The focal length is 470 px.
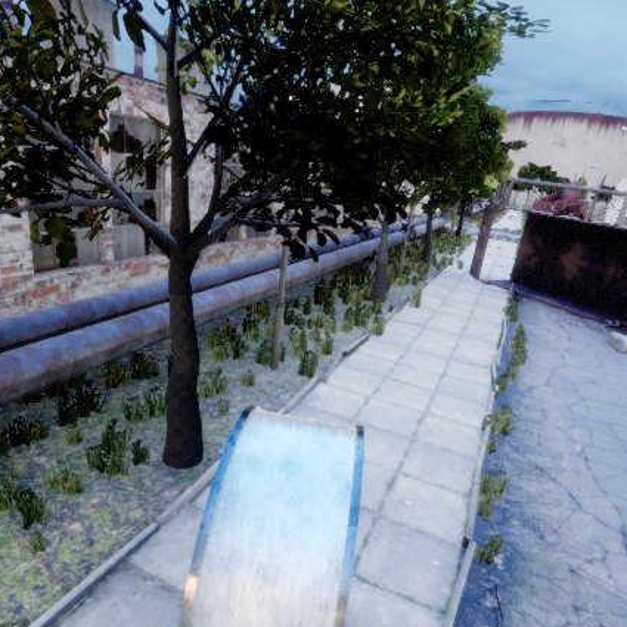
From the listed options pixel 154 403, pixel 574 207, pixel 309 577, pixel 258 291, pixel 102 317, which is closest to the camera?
pixel 309 577

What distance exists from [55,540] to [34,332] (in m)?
3.22

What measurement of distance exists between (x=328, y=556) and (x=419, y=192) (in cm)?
1132

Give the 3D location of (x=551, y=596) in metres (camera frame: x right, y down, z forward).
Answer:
(2.44, 2.92, 4.59)

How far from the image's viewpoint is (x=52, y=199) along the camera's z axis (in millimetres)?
5861

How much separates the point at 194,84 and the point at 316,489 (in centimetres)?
535

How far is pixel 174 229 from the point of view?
17.4ft

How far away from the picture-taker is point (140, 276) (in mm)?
11816

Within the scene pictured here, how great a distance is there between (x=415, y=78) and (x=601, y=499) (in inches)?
232

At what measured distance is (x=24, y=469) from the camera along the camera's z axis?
558cm

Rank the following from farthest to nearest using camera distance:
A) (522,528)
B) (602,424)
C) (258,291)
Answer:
(258,291) → (602,424) → (522,528)

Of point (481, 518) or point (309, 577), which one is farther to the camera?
point (481, 518)

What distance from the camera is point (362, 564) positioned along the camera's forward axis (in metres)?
4.74

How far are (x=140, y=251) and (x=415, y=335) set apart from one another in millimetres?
10597

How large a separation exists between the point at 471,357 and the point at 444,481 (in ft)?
17.3

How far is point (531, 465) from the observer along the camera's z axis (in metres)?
6.91

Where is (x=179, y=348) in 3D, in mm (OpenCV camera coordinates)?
(-1562, 433, 5529)

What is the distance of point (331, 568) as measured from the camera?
255cm

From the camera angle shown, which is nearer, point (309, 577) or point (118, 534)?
point (309, 577)

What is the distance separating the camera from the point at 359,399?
8371mm

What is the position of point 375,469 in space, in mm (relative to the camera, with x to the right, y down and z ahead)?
(856, 2165, 6323)

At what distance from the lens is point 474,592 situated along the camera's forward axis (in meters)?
4.54
